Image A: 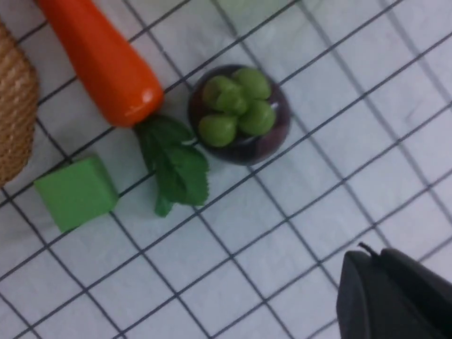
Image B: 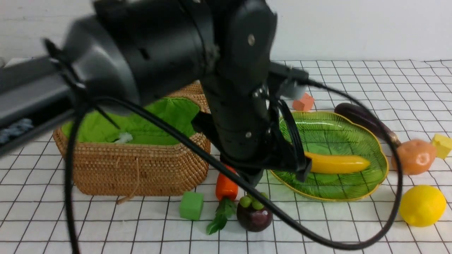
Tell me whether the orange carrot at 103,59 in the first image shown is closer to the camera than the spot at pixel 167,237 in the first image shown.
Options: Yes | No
Yes
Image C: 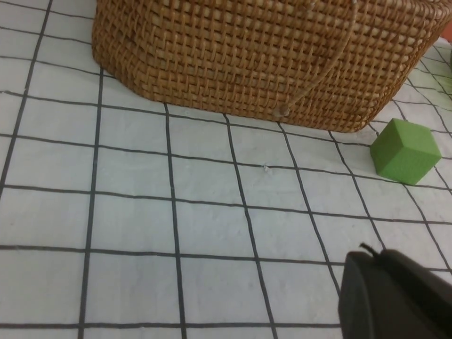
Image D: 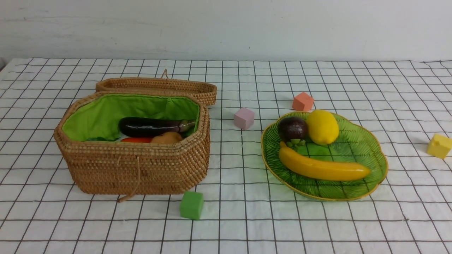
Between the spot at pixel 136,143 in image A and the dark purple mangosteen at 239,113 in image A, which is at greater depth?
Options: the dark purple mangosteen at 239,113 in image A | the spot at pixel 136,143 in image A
the spot at pixel 136,143 in image A
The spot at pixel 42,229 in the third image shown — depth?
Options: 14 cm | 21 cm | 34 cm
21 cm
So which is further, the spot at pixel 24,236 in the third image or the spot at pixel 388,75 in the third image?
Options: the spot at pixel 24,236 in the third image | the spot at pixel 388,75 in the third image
the spot at pixel 388,75 in the third image
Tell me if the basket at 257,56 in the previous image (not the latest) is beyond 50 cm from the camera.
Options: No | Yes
No
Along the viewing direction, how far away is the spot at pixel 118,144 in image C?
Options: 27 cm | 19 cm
27 cm
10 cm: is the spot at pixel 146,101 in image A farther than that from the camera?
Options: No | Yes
Yes
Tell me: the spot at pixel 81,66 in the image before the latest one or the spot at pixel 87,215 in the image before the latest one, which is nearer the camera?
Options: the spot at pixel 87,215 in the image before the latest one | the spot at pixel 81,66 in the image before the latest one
the spot at pixel 87,215 in the image before the latest one
